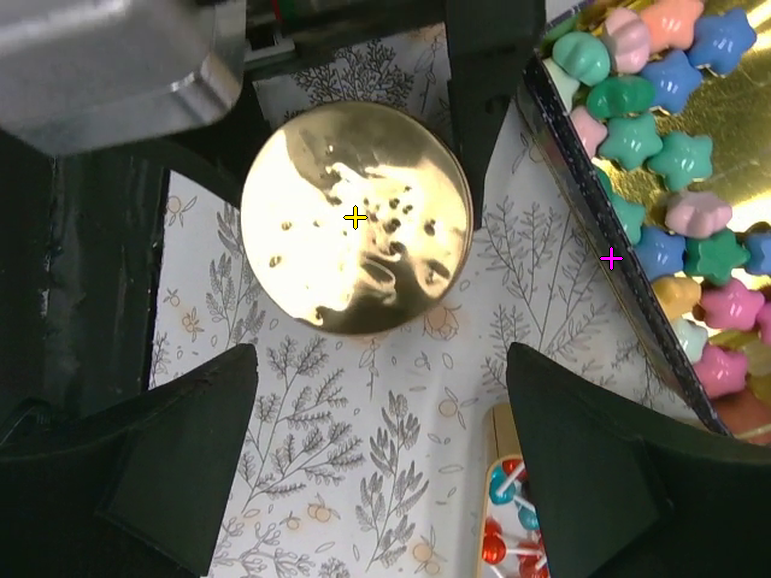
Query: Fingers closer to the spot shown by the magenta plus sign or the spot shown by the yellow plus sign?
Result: the spot shown by the yellow plus sign
